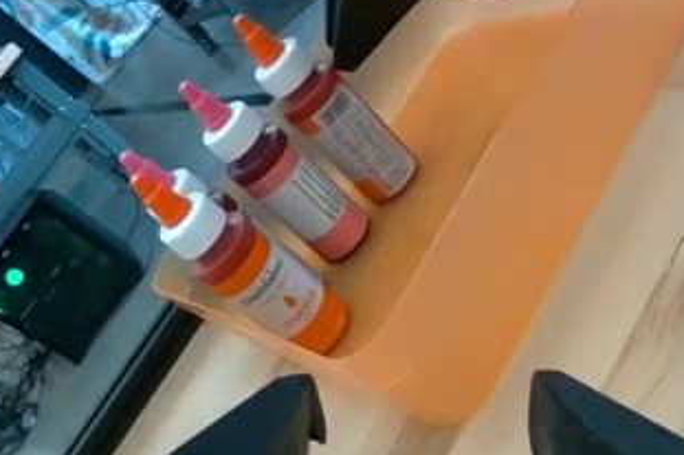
wondering how long the orange-tipped bottle at (254,273) is
A: 10 in
B: 5 in
B
Check whether the width of the orange-tipped bottle at (254,273) is under 0.6 in.
A: No
B: Yes
A
Depth to the orange-tipped bottle at (254,273), please.
A: 48 in
B: 24 in
C: 6 in
D: 12 in
D
